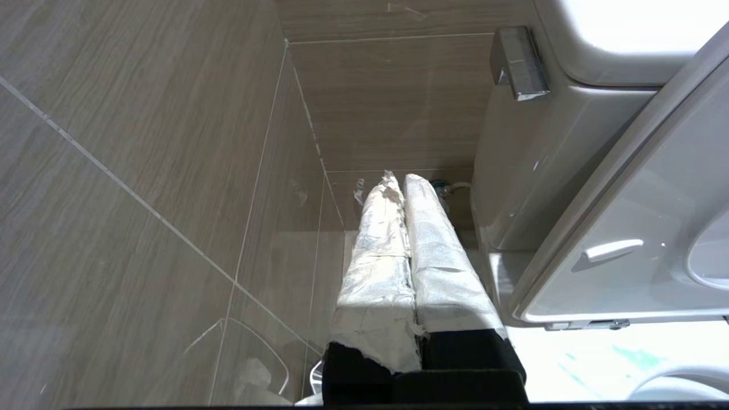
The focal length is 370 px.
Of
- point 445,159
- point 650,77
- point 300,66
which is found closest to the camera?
point 650,77

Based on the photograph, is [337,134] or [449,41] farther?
[337,134]

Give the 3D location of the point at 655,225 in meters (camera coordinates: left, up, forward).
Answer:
(-0.233, -0.012, 0.293)

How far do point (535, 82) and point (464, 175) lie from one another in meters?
0.510

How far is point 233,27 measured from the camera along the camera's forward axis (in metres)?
0.370

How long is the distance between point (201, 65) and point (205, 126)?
0.162ft

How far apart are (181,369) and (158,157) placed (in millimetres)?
150

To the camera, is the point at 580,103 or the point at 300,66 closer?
the point at 580,103

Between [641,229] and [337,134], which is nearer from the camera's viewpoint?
[641,229]

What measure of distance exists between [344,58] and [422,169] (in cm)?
31.0

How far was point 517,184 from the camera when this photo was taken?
380 mm

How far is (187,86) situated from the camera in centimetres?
28.2

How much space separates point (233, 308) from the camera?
35.7 cm

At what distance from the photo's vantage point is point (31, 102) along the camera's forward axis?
0.156 m

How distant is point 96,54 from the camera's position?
19.2cm

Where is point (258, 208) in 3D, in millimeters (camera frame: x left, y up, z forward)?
(124, 2, 432)

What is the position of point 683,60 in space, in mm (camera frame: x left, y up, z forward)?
(-215, 101, 247)

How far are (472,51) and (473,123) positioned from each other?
0.149 m

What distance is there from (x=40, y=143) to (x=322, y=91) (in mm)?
482

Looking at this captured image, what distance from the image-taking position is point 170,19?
0.259m

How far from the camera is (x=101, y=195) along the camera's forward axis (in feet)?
0.633

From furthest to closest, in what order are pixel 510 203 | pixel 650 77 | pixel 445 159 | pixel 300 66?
1. pixel 445 159
2. pixel 300 66
3. pixel 510 203
4. pixel 650 77

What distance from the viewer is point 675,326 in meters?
0.451
